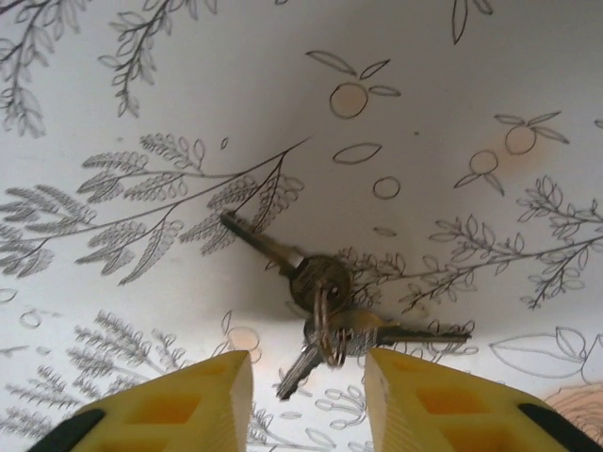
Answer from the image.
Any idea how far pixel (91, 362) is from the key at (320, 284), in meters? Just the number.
0.082
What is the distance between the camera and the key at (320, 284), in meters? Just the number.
0.100
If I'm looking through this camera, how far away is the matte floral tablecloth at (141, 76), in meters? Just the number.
0.087
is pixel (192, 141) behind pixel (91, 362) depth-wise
no
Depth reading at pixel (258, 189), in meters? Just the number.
0.094
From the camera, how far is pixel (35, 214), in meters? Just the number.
0.103
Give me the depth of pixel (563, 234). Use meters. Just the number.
0.089
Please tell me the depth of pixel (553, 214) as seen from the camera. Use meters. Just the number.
0.088
